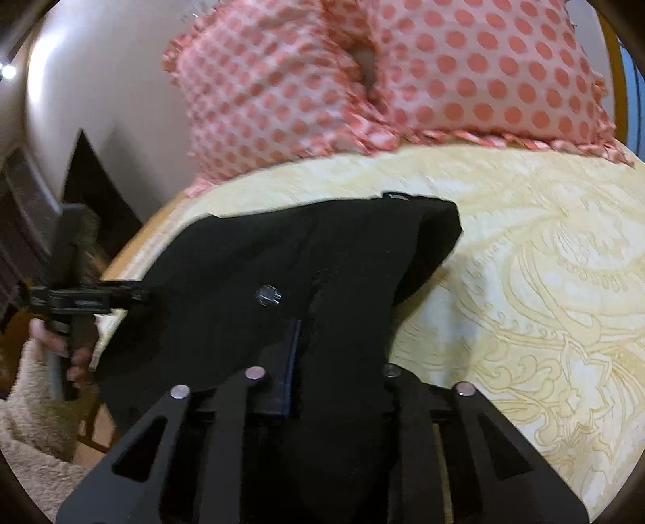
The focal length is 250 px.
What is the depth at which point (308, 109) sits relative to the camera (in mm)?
362

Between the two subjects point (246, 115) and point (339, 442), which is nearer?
point (339, 442)

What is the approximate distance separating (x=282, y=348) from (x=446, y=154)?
29.7 cm

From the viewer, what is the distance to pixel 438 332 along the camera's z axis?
0.129 meters

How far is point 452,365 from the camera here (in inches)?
4.38

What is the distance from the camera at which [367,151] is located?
326mm

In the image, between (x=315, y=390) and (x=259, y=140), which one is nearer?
(x=315, y=390)

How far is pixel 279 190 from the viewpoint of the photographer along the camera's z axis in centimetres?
35.3

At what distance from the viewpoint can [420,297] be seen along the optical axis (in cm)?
14.9

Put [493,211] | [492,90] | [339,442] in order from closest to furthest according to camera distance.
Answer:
[339,442] → [493,211] → [492,90]

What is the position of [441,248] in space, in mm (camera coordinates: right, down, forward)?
(75, -9, 142)

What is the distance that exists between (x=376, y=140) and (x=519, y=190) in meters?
0.215

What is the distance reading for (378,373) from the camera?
3.36 inches

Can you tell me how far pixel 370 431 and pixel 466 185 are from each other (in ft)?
0.771

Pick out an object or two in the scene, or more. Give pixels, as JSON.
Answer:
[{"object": "button", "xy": [268, 295]}]

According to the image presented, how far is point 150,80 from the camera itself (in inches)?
19.23

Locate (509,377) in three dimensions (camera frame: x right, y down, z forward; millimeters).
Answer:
(97, 60, 90)

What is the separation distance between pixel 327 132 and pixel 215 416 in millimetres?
413
